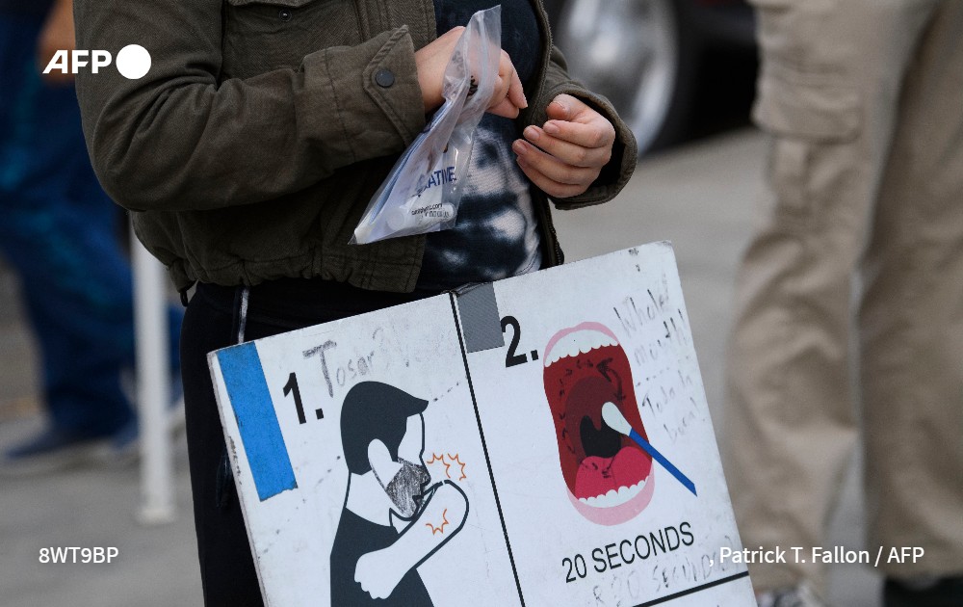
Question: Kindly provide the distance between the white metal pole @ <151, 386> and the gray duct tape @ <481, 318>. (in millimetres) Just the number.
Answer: 1909

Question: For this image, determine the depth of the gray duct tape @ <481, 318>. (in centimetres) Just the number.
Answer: 201.0

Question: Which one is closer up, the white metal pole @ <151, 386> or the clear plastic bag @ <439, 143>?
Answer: clear plastic bag

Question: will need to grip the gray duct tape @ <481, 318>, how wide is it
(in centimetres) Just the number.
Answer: 4.0

